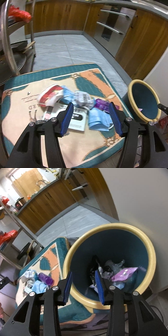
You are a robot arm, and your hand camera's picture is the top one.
Say which is nearer to the lens: pixel (70, 31) or the patterned mat at (78, 139). The patterned mat at (78, 139)
Does pixel (153, 91) appear deeper in the image than pixel (143, 53)? True or false? False
From the camera's point of view, is the blue mask at (99, 119) more than 90 millimeters away? True or false? True
